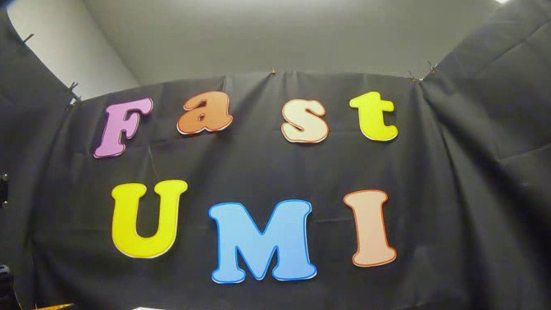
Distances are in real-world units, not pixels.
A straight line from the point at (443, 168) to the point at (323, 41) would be 195.0 cm long.
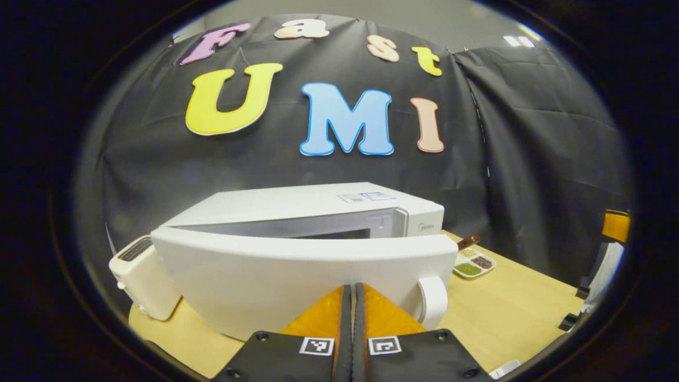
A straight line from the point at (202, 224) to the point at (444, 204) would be 90.6 cm long.
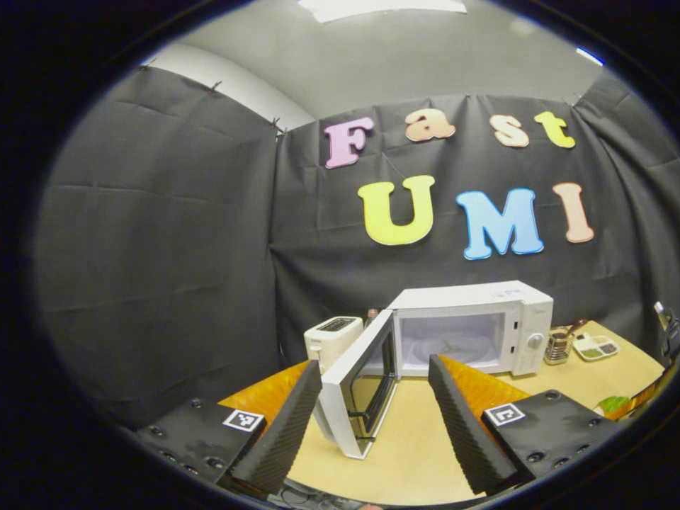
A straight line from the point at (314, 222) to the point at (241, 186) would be 45.5 cm long.
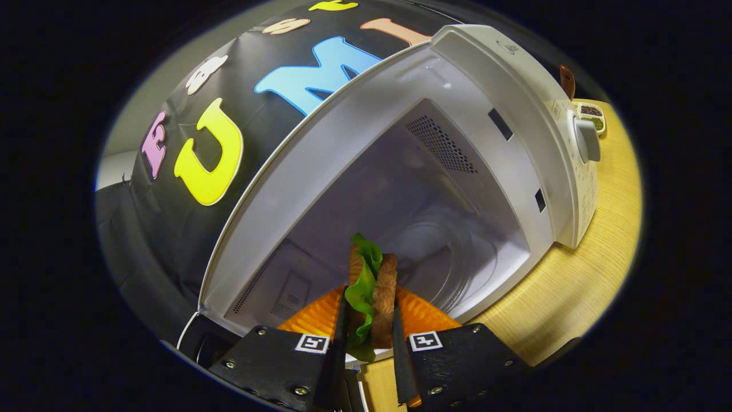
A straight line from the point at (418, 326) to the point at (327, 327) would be 4.8 cm long.
